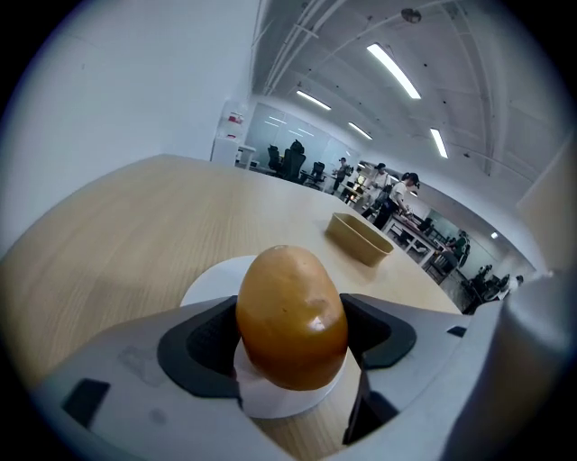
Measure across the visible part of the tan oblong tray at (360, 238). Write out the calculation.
Real size: about 13.7 cm
Opposite edges: (330, 218), (383, 258)
Size in pixels = sqrt((383 - 330)^2 + (258 - 218)^2) = 66 px
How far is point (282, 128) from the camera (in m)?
3.928
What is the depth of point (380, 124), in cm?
358.3
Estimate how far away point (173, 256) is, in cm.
11.5
